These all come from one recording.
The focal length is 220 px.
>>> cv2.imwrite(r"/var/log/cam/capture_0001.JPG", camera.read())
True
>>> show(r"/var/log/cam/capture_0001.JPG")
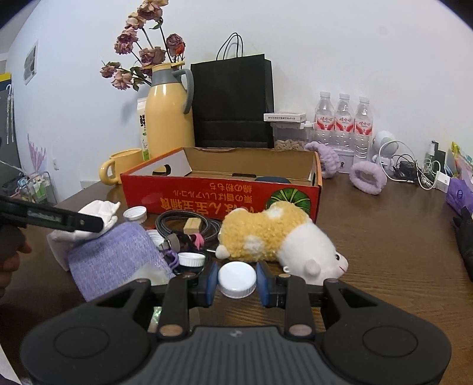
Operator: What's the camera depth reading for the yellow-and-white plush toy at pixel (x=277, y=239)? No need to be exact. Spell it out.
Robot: Eight inches.
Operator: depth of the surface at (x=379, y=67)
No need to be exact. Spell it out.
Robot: Eighteen inches.
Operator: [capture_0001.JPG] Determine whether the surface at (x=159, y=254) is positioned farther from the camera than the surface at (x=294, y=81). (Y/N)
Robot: N.
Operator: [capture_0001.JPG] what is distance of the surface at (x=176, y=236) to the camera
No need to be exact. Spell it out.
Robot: Nine inches.
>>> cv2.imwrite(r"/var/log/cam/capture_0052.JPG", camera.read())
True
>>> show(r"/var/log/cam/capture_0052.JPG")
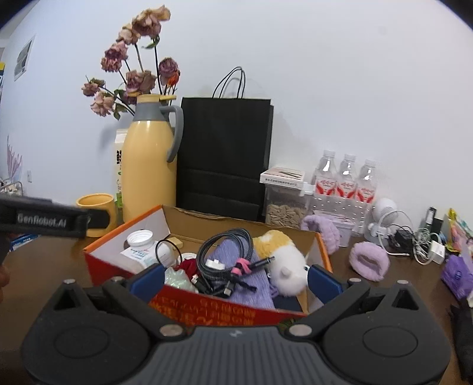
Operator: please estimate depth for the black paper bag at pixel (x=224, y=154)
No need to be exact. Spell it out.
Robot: Twenty-one inches.
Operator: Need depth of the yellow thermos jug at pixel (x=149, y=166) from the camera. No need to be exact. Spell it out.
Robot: Seventeen inches.
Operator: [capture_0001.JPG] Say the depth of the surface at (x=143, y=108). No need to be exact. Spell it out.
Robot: Twenty-four inches.
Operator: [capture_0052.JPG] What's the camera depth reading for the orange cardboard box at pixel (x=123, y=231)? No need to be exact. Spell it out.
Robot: Thirteen inches.
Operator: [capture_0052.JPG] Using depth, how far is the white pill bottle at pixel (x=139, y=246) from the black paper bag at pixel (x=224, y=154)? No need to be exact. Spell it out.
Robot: Thirteen inches.
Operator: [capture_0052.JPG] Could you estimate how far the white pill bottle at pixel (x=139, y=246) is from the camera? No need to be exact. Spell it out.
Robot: Eleven inches.
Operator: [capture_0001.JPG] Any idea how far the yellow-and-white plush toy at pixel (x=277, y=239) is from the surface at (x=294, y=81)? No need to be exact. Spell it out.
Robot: Twenty-three inches.
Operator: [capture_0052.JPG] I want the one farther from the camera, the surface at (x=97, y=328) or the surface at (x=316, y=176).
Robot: The surface at (x=316, y=176).
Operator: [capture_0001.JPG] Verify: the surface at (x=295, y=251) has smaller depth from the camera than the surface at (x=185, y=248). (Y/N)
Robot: Y.
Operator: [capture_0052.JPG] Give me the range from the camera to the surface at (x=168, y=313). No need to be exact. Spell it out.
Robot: Nine inches.
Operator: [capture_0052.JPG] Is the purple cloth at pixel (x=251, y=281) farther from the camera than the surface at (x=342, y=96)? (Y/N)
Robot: N.
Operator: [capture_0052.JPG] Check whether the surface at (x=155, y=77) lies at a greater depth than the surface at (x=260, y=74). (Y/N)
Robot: N.
